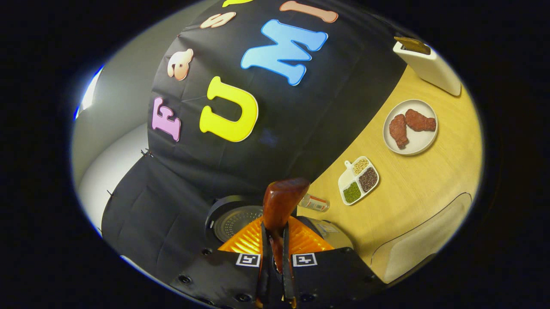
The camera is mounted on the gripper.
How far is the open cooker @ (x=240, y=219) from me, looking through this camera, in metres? around 0.365 metres
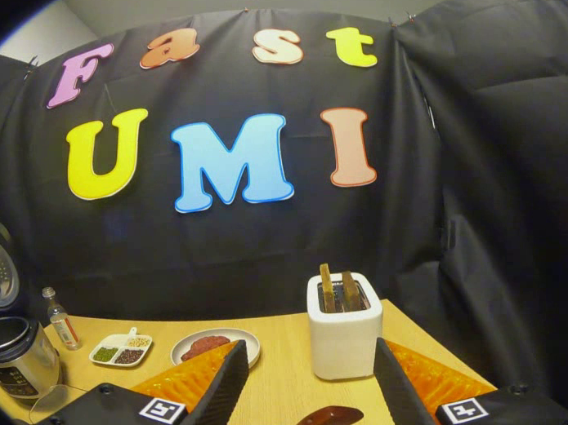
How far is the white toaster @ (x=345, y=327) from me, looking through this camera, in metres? around 0.345 metres
